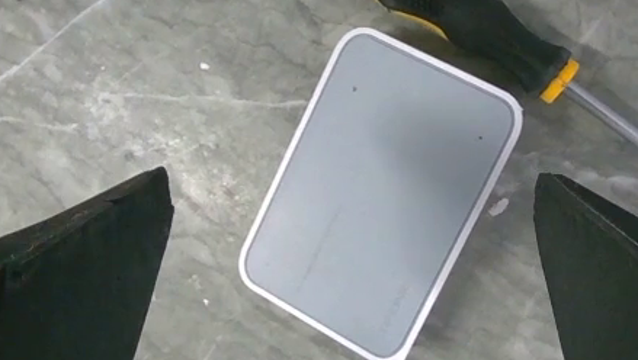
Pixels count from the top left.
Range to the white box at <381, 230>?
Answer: 21.8 centimeters
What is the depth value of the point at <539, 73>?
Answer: 19.8 centimeters
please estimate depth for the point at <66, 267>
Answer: 10.7 centimeters
